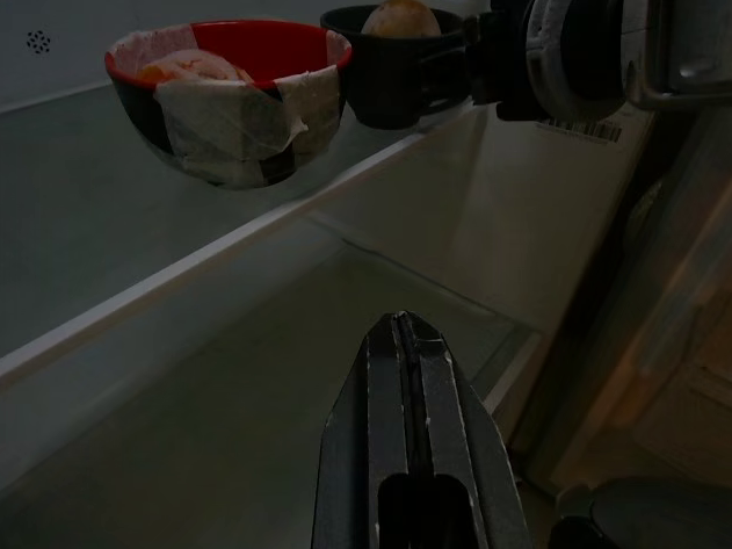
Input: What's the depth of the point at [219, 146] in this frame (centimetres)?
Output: 21.3
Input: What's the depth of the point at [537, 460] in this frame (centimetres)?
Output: 57.3
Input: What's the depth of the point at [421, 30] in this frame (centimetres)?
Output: 30.4
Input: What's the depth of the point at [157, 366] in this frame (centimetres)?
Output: 41.7
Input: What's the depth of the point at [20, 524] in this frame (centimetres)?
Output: 31.7
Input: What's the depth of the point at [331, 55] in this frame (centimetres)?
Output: 27.0
